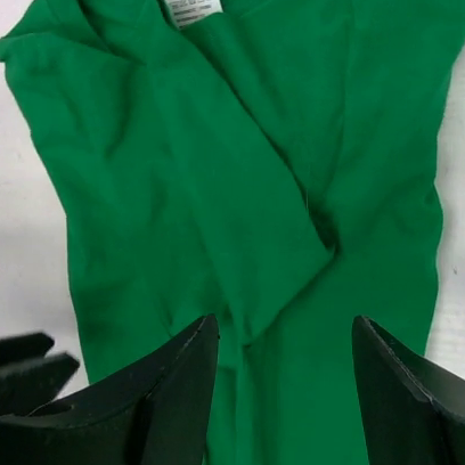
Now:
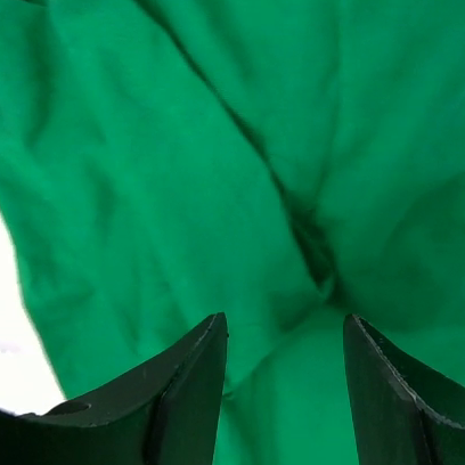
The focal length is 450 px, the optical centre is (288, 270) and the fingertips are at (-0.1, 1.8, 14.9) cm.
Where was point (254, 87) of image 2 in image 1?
[285, 120]
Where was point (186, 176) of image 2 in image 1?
[232, 178]
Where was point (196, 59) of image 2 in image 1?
[245, 101]
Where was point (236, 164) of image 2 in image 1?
[269, 170]
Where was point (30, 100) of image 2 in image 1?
[114, 124]
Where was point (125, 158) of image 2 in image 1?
[187, 165]
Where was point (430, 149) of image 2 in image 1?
[399, 160]
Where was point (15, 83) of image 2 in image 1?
[105, 112]
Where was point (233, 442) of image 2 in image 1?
[248, 387]
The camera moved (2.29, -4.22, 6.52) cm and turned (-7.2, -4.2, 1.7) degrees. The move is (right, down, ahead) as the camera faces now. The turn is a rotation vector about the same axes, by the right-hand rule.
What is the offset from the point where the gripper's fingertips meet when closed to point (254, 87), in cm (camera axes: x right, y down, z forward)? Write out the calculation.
In image 1: (285, 120)
Lens distortion: small
With the camera's turn undone = (285, 120) rotated by (7.2, 4.2, -1.7) degrees = (313, 53)
Parallax in x = 313 - 254 = 59 px
Pixels from centre = 313 - 288 = 25 px
Depth = (focal length × move right - pixels from centre × move ahead) / parallax = (450 × 2.29 - 25 × 6.52) / 59 = (1030.5 - 163) / 59 = 867.5 / 59 = 14.7 cm
Right of the camera = (x - centre x) × depth / focal length = (254 - 288) × 14.7 / 450 = -1.1 cm
Down from the camera = (y - centre y) × depth / focal length = (87 - 270) × 14.7 / 450 = -6.0 cm
Offset = (right, down, depth) - fingertips = (-1.1, -6.0, 14.7) - (-0.1, 1.8, 14.9) = (-1.0, -7.8, -0.2) cm
Between the fingers? no
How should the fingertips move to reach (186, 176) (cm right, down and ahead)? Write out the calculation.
In image 1: (232, 178)
Lens distortion: small
With the camera's turn undone = (232, 178) rotated by (7.2, 4.2, -1.7) degrees = (260, 119)
Parallax in x = 260 - 186 = 74 px
Pixels from centre = 260 - 288 = -28 px
Depth = (focal length × move right - pixels from centre × move ahead) / parallax = (450 × 2.29 - (-28) × 6.52) / 74 = (1030.5 - (-182.56)) / 74 = 1213.06 / 74 = 16.4 cm
Right of the camera = (x - centre x) × depth / focal length = (186 - 288) × 16.4 / 450 = -3.7 cm
Down from the camera = (y - centre y) × depth / focal length = (176 - 270) × 16.4 / 450 = -3.4 cm
Offset = (right, down, depth) - fingertips = (-3.7, -3.4, 16.4) - (-0.1, 1.8, 14.9) = (-3.6, -5.2, 1.5) cm
Between the fingers? no
